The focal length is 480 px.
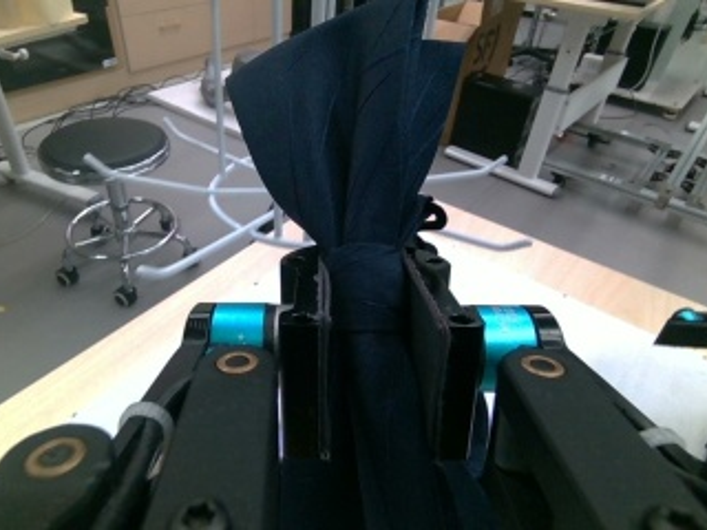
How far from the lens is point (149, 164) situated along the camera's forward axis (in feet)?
3.770

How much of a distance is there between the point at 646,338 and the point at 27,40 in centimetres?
142.5

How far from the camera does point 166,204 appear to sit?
1720 millimetres

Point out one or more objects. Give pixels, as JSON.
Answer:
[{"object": "held bow tie", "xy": [343, 166]}, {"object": "stand", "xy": [210, 188]}]

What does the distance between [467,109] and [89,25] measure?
185.8cm

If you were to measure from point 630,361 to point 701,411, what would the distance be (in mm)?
62

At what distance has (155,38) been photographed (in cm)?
252.1

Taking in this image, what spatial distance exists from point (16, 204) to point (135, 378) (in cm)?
164.5

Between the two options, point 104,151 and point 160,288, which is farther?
point 160,288

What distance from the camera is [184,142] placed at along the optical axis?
211.9 cm

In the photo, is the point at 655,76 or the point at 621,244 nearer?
the point at 621,244

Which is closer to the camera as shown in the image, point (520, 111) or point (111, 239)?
point (111, 239)

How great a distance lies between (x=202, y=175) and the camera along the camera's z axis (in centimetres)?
191.4

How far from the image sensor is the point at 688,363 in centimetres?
46.0

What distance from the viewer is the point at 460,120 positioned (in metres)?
2.143

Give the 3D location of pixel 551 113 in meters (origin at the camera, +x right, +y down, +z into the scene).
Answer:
(0.739, -0.570, 1.864)

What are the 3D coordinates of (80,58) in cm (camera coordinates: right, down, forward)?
(-136.2, -103.3, 227.7)

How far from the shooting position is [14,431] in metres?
0.354
